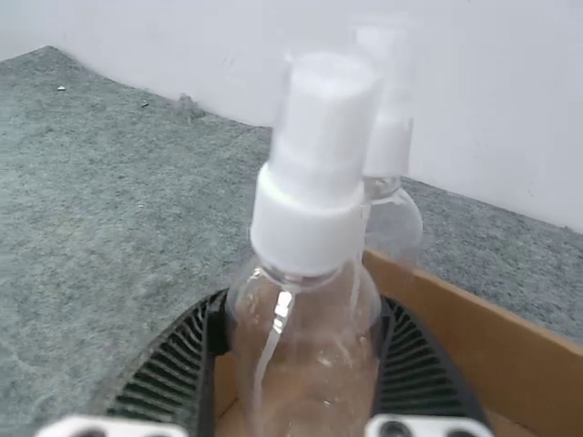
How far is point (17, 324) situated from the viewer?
0.669 feet

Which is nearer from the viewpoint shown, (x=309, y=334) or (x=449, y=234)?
(x=309, y=334)

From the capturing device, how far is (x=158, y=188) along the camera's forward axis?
30.0cm

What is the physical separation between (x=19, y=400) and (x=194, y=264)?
4.01 inches

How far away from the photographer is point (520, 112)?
0.860 feet

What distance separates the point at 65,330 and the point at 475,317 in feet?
0.624

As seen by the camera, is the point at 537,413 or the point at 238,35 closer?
the point at 537,413

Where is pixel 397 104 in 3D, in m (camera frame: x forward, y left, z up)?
(0.301, -0.071, 0.084)

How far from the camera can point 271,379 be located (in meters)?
0.109

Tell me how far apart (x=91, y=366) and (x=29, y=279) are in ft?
0.243

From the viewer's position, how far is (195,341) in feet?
0.315

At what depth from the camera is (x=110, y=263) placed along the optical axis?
0.782ft

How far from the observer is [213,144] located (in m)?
0.354

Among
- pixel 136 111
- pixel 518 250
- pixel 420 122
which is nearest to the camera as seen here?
pixel 518 250

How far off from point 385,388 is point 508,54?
0.238m

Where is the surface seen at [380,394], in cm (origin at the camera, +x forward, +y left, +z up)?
(8.4, -1.6, -3.6)

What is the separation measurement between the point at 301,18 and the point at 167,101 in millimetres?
179

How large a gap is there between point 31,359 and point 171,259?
8.3 cm

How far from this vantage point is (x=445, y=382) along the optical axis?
0.282 ft

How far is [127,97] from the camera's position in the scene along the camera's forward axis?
42.2 cm

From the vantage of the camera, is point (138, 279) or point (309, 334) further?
point (138, 279)

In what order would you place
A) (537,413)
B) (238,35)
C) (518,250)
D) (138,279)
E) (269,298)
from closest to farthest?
(269,298)
(537,413)
(138,279)
(518,250)
(238,35)

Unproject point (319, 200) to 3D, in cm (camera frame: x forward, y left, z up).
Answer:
(7.7, -0.3, 0.3)
